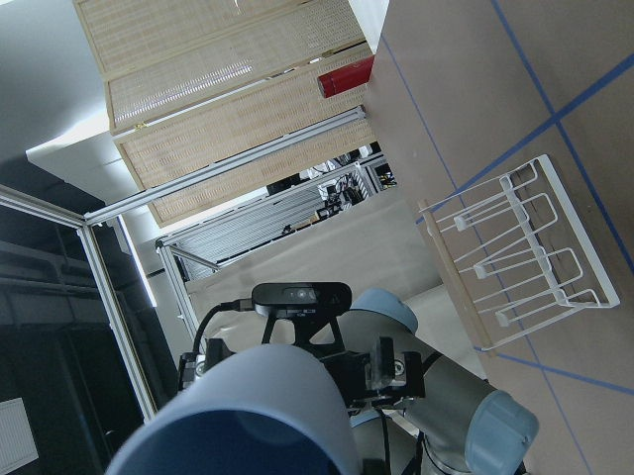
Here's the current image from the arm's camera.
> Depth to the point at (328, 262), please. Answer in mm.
1941 millimetres
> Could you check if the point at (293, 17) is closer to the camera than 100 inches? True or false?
true
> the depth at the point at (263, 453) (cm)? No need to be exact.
22 centimetres
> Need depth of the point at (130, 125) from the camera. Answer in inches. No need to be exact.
71 inches
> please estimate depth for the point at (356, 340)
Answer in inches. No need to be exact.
19 inches
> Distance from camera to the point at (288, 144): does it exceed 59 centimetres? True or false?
true
